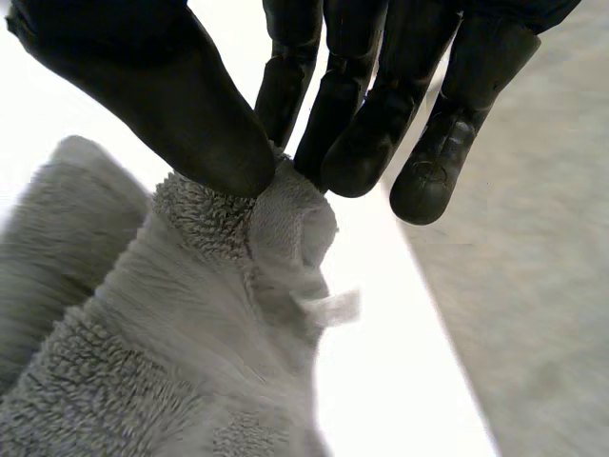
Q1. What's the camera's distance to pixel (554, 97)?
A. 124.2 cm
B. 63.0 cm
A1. B

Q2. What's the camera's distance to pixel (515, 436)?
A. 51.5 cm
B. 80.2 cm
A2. A

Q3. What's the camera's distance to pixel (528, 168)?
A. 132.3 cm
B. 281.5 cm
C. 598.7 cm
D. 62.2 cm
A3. D

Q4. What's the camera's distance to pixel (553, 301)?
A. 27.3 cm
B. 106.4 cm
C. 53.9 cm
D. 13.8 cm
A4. C

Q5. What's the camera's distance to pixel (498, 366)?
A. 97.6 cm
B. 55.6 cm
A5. B

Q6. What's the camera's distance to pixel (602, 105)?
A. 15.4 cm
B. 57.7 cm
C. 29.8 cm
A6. B

